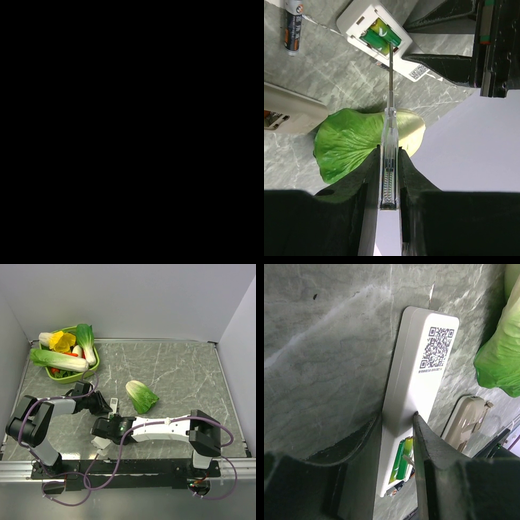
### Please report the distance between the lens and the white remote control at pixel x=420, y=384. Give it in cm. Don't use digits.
Fourteen centimetres

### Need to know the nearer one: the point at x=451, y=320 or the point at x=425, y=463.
The point at x=425, y=463

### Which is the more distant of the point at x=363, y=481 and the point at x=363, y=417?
The point at x=363, y=417

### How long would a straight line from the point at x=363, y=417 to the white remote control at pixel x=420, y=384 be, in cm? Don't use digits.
Five centimetres

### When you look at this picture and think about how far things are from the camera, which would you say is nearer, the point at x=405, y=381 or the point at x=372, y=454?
The point at x=372, y=454

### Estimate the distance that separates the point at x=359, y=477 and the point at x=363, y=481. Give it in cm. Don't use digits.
One centimetre

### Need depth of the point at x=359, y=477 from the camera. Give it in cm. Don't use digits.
Eight centimetres

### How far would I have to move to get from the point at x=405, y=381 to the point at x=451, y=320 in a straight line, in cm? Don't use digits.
Five centimetres

